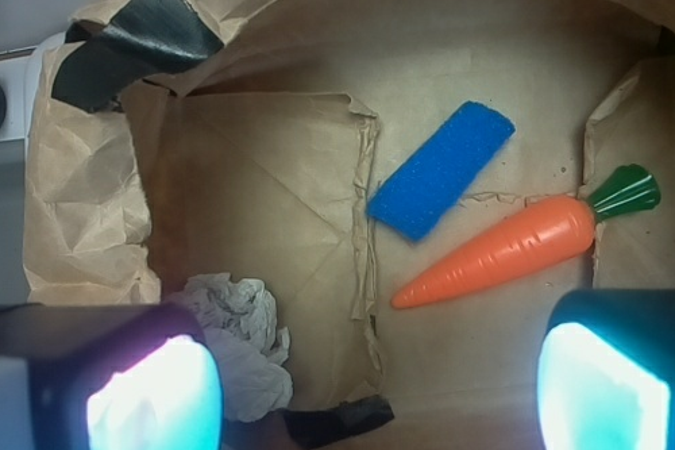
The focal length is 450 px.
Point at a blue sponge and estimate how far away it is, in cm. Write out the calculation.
Position in the image: (440, 172)
Opposite edges: (387, 226), (500, 113)
Size in pixels = √((500 − 387)² + (226 − 113)²) = 160 px
Physical size ≈ 7.0 cm
Distance = focal length × physical size ÷ size in pixels = 450 × 7.0 ÷ 160 = 19.7 cm
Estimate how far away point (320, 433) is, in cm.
19.6
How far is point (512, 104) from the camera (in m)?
0.214
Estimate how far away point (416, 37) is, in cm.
21.1
